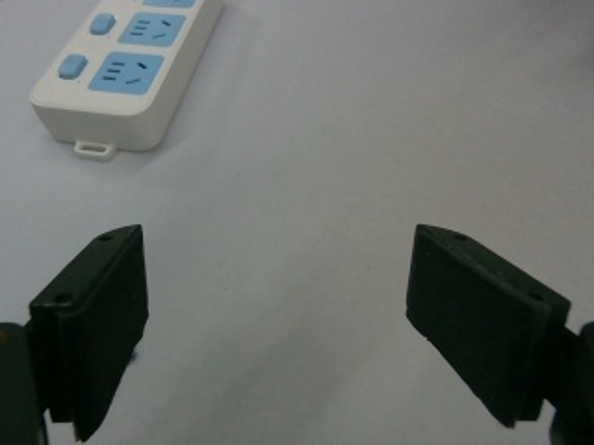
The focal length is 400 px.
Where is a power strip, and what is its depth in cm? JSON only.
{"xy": [134, 69], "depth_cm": 22.4}
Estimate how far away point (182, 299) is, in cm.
17.9
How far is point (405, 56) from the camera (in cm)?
27.4
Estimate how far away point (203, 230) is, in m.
0.20
